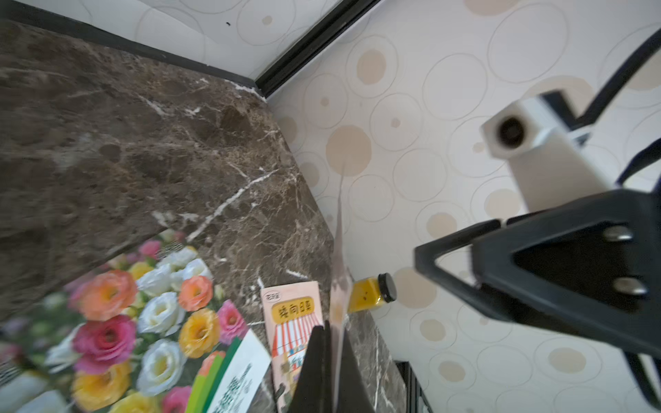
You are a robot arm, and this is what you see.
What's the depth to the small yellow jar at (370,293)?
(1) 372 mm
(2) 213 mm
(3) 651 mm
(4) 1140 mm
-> (1) 372 mm
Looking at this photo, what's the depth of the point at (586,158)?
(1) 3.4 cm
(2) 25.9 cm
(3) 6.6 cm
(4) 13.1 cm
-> (4) 13.1 cm
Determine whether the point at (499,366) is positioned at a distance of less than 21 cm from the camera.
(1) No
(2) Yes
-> (1) No
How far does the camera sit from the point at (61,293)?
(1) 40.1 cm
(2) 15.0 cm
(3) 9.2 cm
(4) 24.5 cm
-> (2) 15.0 cm
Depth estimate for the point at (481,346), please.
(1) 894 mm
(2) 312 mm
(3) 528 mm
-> (3) 528 mm
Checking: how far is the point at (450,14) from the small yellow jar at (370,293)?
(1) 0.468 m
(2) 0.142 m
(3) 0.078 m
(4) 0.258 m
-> (1) 0.468 m
